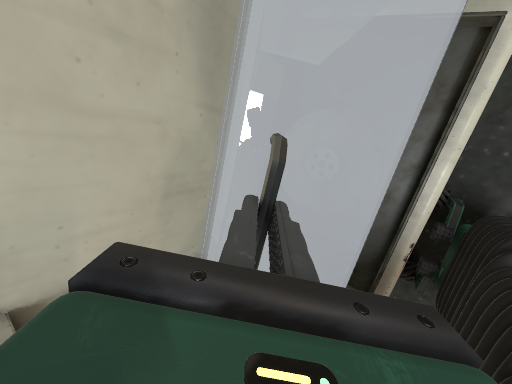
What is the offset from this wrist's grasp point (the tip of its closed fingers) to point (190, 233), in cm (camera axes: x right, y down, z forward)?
(-21.3, 11.5, 50.7)

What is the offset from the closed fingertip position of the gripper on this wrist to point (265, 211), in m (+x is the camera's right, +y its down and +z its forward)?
(0.001, -0.002, -0.023)

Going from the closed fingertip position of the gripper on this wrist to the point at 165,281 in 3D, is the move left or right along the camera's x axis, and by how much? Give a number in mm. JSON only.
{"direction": "left", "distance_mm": 31}

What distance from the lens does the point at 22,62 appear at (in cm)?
29.3

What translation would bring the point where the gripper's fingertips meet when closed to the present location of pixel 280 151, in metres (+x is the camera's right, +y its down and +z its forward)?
(0.011, -0.045, -0.030)

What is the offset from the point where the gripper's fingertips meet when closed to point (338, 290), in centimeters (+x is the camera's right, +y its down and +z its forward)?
(2.1, 1.7, -11.2)

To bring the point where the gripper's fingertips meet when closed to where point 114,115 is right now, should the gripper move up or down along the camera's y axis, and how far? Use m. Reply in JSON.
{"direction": "up", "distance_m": 0.157}

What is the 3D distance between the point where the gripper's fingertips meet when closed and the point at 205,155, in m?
0.483

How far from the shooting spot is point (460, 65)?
1.735ft

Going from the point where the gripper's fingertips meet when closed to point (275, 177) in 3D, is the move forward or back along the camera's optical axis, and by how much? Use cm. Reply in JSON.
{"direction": "back", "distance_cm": 3.0}

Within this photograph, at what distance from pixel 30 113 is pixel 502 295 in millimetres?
1024

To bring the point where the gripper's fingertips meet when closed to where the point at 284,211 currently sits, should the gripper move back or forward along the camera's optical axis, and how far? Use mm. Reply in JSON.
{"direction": "back", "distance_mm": 25}

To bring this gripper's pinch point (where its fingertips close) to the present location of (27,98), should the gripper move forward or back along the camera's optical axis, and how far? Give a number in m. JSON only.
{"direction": "forward", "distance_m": 0.123}

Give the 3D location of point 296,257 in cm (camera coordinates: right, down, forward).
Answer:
(1.9, 3.1, 10.5)

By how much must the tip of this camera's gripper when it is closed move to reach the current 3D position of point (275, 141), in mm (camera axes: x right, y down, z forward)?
(8, -53, -25)

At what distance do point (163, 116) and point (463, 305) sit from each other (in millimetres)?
1022

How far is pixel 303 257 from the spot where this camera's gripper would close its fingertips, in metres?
0.082

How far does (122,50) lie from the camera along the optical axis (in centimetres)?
37.9

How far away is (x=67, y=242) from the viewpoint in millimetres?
413

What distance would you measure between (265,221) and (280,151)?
5.3 cm
